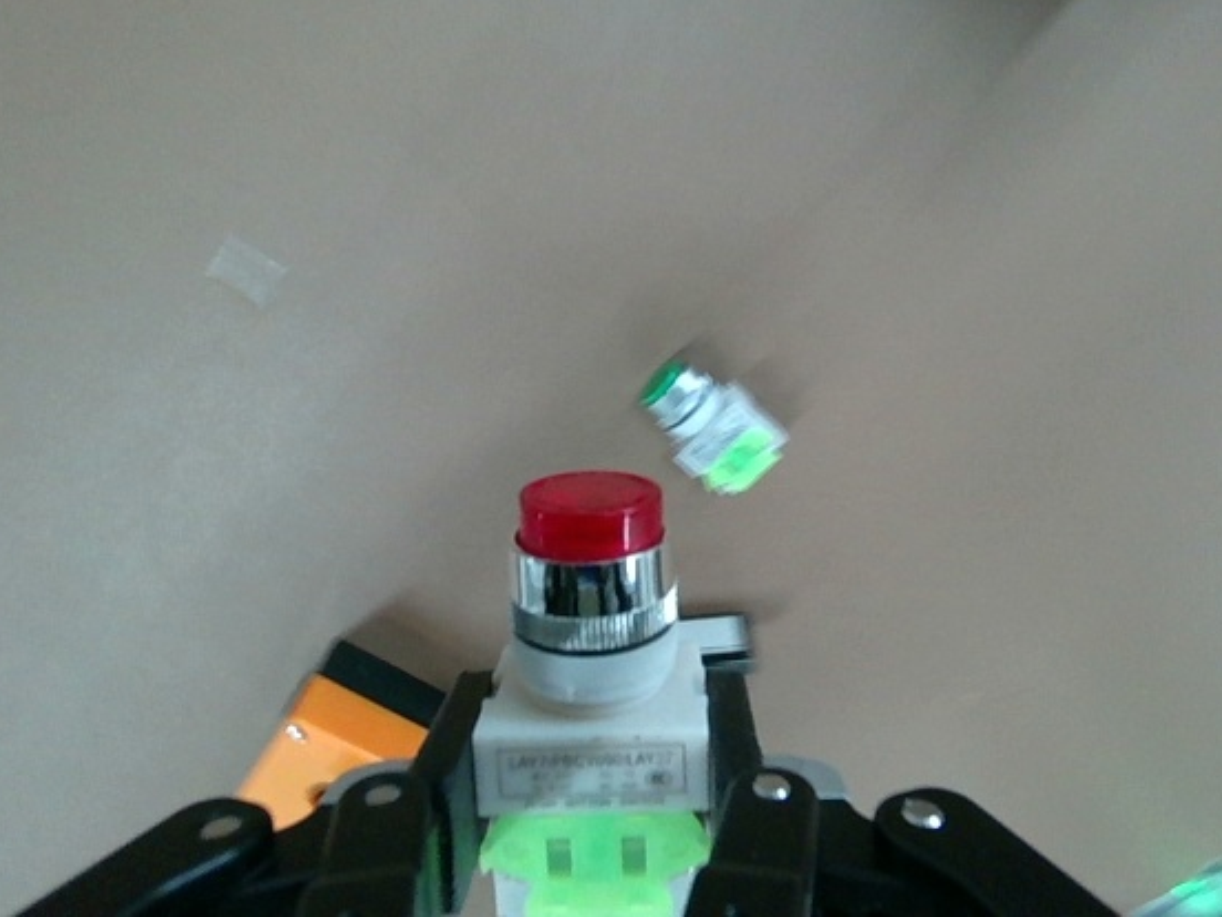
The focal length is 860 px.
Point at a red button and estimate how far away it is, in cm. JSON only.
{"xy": [587, 517], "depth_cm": 13.5}
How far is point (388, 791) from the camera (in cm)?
11.7
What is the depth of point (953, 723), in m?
0.48
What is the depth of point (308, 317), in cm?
39.1
